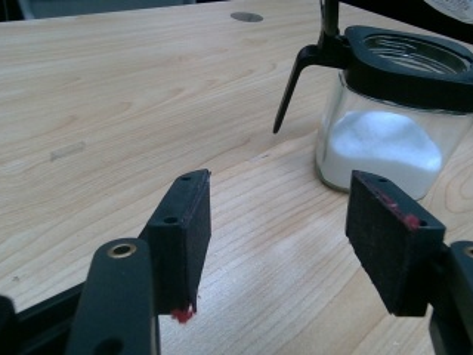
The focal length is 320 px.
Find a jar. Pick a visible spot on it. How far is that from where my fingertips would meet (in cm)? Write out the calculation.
Where the fingertips would meet: pixel (275, 199), depth ~ 11.4 cm
Jar: pixel (413, 90), depth ~ 15.2 cm
Ahead = object depth - fingertip depth = 15.2 - 11.4 = 3.8 cm
Right of the fingertips ~ 6.9 cm
Down from the fingertips ~ -4.9 cm
Total distance = sqrt(ahead**2 + right**2 + down**2) = sqrt(3.8**2 + 6.9**2 + (-4.9)**2) = 9.3 cm
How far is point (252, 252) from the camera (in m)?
0.165
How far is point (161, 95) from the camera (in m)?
0.275
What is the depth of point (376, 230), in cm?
8.4
